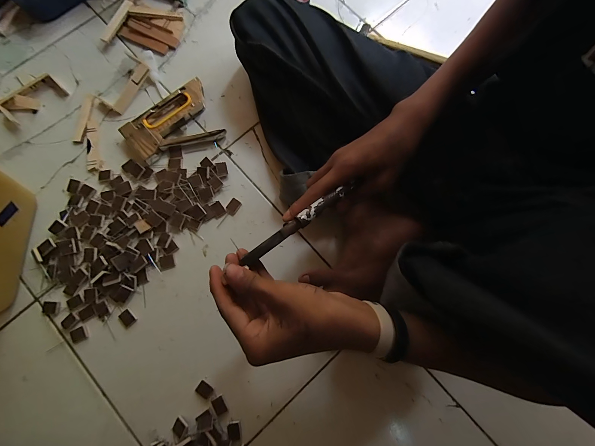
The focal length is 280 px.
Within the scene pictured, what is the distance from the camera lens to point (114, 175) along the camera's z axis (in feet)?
1.61

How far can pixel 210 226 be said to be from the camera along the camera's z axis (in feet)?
1.59

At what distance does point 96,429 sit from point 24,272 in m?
0.27

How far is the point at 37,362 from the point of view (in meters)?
0.43

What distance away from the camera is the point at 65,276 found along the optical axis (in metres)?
0.46

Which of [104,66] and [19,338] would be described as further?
[104,66]

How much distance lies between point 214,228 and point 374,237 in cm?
27.2

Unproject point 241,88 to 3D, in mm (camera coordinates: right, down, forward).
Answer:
(-110, -261, 537)

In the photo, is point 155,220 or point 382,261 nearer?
point 382,261

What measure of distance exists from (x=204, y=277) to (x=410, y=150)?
36.5 centimetres

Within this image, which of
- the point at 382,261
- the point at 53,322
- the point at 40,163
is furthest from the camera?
the point at 40,163

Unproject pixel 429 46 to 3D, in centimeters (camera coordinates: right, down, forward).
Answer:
(27.3, -36.4, 56.8)

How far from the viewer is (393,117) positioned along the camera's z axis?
31.6 cm

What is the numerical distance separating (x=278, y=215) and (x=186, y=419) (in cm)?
34.4

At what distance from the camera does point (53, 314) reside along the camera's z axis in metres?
0.45

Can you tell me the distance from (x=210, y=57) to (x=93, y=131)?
0.26 m

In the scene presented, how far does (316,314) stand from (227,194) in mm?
328

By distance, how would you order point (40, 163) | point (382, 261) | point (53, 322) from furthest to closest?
point (40, 163)
point (53, 322)
point (382, 261)

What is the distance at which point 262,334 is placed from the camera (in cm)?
23.5

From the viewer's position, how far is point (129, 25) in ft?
1.79

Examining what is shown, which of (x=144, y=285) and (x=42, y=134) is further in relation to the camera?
(x=42, y=134)

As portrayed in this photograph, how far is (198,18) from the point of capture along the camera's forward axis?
1.853 feet

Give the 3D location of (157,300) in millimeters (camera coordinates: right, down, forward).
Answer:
(-231, 129, 455)
